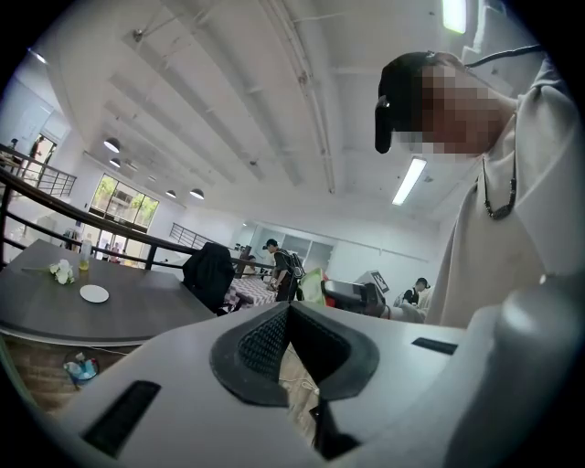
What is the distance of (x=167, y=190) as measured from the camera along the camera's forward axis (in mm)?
4688

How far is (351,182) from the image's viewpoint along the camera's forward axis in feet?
9.606

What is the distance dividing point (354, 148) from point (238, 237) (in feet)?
14.187

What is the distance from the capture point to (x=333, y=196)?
11.255ft

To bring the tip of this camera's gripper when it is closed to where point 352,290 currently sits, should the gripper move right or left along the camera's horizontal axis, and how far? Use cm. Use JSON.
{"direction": "right", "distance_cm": 10.4}

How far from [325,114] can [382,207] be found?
7.768 ft

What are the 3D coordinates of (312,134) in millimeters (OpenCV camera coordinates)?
(422, -1852, 2262)

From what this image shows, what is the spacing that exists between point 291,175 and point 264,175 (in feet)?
3.840

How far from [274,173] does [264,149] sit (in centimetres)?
90.3

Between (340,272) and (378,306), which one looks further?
(340,272)

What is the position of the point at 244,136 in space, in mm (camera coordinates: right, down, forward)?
(-1075, -2305, 2820)

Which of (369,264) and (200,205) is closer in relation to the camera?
(369,264)

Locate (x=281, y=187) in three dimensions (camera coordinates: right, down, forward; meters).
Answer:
(-0.238, -1.402, 4.142)

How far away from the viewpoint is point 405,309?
0.243 meters

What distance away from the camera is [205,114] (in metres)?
2.223

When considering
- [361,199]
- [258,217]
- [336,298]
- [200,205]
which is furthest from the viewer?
[200,205]

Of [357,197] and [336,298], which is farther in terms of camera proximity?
[357,197]

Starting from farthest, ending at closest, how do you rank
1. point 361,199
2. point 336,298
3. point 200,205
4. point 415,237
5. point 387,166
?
point 200,205 → point 361,199 → point 415,237 → point 387,166 → point 336,298

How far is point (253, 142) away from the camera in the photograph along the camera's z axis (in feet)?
9.621

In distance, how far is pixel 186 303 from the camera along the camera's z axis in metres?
0.723

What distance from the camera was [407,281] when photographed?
7.443ft

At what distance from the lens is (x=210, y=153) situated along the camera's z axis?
3.558 metres

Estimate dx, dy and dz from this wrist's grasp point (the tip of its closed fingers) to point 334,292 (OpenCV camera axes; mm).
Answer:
(63, 41, 96)

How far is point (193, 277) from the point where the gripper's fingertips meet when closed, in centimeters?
135.3

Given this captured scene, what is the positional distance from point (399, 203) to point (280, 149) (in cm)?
264.9

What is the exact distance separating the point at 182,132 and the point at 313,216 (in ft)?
14.351

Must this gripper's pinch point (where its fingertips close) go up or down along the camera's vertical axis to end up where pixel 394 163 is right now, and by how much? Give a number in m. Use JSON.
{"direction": "up", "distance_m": 1.280}
